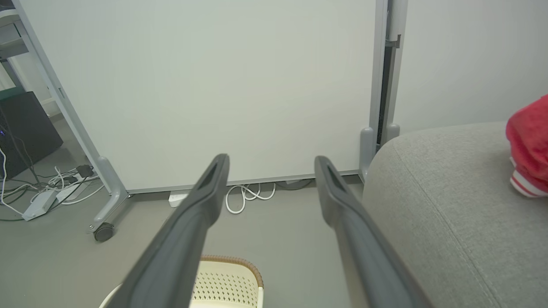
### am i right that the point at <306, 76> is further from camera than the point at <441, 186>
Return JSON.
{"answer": true}

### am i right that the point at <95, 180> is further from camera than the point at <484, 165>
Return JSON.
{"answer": true}

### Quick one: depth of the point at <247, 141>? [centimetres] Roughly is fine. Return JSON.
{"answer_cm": 73}

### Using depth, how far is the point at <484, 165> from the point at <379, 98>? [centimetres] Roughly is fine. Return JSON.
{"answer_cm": 40}

